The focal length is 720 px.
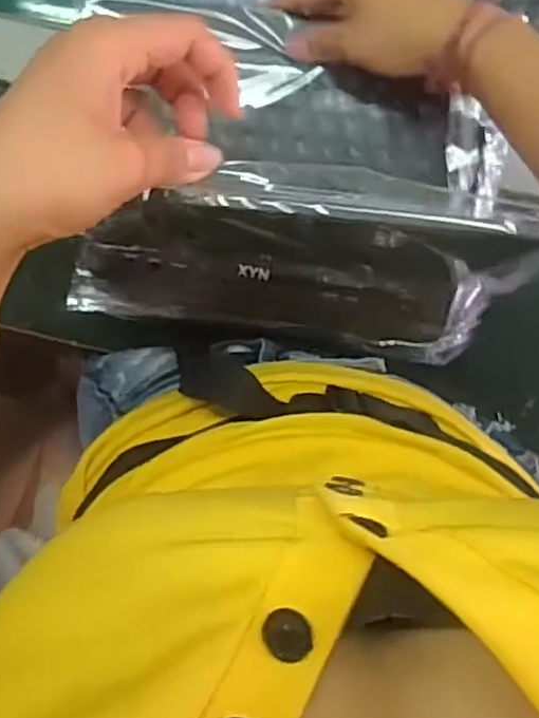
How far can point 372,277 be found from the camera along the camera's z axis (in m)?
0.483

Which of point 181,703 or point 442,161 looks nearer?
point 181,703

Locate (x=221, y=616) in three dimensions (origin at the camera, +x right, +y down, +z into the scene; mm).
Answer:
(-12, 60, 182)

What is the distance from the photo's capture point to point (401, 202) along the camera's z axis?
468 mm

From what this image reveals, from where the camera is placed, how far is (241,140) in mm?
457

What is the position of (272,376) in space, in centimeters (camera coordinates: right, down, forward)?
(0.1, 0.8, 39.3)

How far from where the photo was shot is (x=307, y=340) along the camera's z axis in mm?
503

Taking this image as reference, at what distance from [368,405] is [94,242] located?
0.219 m

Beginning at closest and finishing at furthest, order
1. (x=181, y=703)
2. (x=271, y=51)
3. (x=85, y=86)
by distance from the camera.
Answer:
(x=181, y=703), (x=85, y=86), (x=271, y=51)

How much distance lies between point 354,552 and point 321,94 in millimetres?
330

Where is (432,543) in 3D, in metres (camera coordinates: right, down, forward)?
(0.040, 0.045, 0.196)

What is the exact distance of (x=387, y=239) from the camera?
477 mm

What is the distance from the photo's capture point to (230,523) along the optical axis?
20.8 cm

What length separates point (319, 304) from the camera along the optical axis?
48.9 centimetres

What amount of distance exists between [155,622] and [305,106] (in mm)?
352

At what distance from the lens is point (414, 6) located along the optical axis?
1.256 feet

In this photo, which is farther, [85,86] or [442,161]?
[442,161]

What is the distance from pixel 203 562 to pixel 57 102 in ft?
0.502

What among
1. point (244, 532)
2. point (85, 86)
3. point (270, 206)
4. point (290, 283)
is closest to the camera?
point (244, 532)

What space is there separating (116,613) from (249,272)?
32.3cm

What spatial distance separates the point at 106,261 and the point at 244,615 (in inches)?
13.42

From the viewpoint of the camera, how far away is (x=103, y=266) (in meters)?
0.484

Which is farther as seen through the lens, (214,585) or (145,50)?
(145,50)
